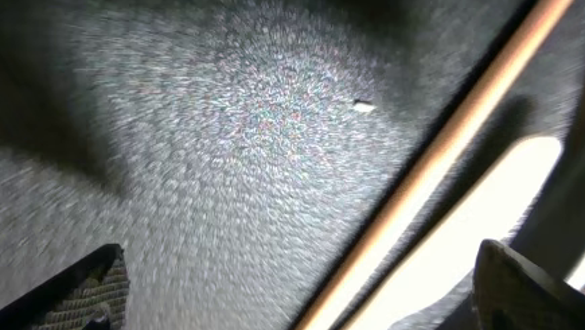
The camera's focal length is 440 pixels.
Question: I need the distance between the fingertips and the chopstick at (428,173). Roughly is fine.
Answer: 46 millimetres from the fingertips.

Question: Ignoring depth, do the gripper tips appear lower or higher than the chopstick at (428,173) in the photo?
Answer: The gripper tips are lower in the photo.

